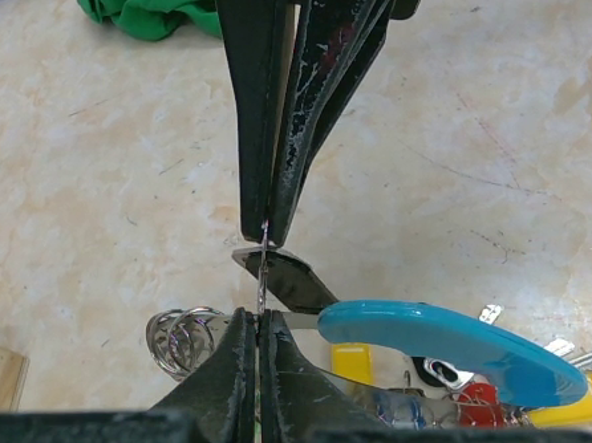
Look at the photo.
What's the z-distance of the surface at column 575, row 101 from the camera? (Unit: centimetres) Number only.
33.4
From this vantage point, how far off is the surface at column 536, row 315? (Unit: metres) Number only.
0.276
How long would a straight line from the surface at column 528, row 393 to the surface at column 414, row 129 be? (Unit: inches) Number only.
8.8
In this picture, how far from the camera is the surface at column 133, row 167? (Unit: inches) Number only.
17.4
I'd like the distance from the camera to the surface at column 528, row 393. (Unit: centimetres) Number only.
17.3
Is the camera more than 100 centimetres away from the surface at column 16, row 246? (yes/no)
No.
